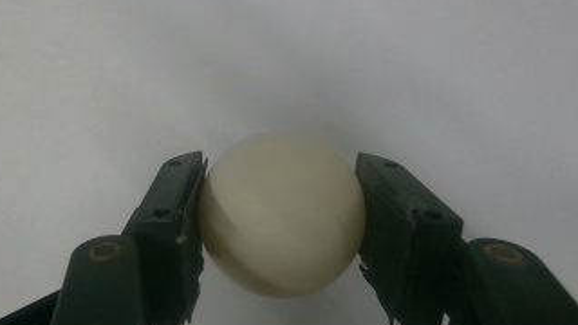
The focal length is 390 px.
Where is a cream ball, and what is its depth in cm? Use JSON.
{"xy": [282, 213], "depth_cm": 8.3}
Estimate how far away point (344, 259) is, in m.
0.086
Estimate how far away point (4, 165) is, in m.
0.161
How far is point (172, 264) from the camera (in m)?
0.075
